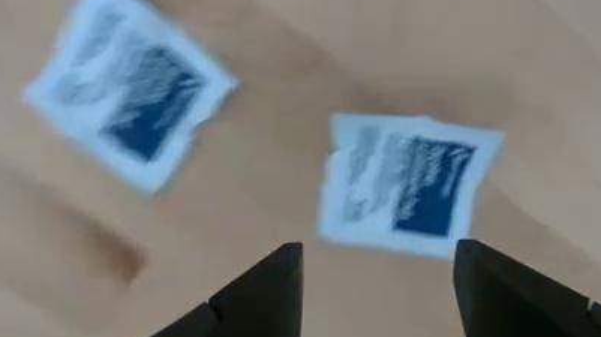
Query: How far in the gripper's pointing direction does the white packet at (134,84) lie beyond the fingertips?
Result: 2.0 in
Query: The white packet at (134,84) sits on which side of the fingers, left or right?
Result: Left
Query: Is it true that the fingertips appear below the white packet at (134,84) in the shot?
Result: Yes
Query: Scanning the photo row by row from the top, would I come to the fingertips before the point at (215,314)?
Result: Yes
